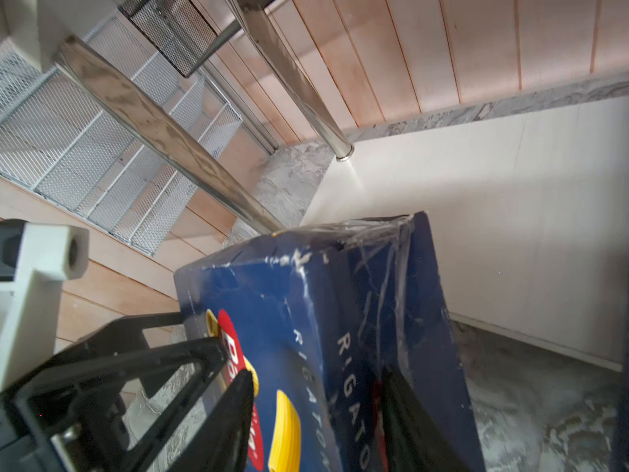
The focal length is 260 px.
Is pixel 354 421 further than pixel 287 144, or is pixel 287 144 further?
pixel 287 144

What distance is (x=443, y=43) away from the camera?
0.37 m

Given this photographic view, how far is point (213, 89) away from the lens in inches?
23.35

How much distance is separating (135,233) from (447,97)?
0.56 meters

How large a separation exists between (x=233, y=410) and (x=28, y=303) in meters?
0.15

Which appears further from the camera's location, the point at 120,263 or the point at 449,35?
the point at 120,263

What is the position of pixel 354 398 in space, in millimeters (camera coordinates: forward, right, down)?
(78, 12, 44)

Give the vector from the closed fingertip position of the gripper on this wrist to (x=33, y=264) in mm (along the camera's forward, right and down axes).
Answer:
(49, -153, -34)

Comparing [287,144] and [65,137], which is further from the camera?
[287,144]

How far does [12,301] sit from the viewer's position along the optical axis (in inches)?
5.48

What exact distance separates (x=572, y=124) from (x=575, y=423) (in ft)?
0.70

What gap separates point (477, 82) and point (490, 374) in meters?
0.38

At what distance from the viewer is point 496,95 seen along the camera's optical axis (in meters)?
0.39

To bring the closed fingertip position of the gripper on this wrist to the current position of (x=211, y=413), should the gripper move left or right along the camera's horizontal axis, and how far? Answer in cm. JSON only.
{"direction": "left", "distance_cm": 2.5}

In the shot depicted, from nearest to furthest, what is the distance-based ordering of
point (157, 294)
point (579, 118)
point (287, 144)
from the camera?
point (579, 118) → point (157, 294) → point (287, 144)

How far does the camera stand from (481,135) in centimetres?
27.1

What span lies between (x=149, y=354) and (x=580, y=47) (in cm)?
51.3

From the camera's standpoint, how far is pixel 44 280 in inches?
5.93

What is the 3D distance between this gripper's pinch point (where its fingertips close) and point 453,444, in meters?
0.07

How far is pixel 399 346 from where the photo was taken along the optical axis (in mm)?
92

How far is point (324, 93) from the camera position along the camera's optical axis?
0.54 meters

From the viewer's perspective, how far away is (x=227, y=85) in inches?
24.85

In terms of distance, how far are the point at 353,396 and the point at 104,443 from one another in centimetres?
12.2

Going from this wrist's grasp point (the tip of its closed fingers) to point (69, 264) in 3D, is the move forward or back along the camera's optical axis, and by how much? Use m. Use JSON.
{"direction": "forward", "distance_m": 0.064}

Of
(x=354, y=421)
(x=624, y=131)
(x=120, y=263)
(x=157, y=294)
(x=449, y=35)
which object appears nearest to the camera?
(x=354, y=421)

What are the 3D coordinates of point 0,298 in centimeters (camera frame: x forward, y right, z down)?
(14.0, -17.1, 3.2)

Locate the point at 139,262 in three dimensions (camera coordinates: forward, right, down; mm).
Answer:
(570, -382, 54)
